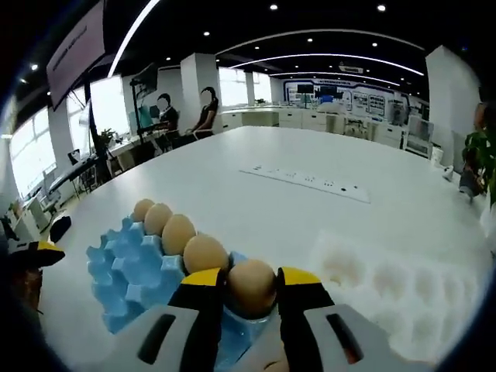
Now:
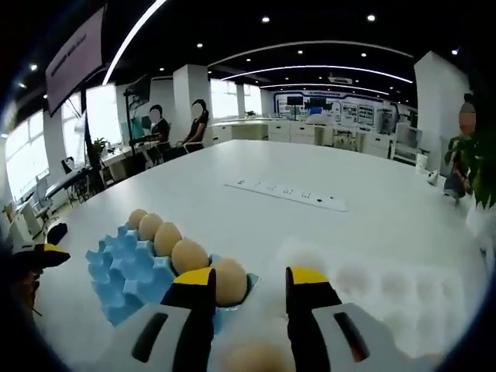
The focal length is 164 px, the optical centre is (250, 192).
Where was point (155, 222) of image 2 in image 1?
[163, 213]
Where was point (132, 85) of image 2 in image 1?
[139, 75]
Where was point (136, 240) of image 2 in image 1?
[141, 235]
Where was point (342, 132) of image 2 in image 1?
[353, 122]
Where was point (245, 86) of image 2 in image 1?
[254, 74]
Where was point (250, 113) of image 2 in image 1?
[260, 101]
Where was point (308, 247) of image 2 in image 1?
[339, 243]
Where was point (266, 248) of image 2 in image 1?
[290, 242]
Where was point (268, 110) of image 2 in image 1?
[278, 98]
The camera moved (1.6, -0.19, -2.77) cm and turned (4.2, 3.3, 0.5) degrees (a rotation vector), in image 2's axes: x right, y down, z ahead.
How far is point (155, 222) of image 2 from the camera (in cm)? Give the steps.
Match in image 1: (163, 213)
Lens distortion: too large to triangulate
Depth ≈ 19.7 cm
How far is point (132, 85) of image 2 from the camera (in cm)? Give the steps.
Match in image 1: (139, 75)
Lens distortion: too large to triangulate
Depth ≈ 118.6 cm
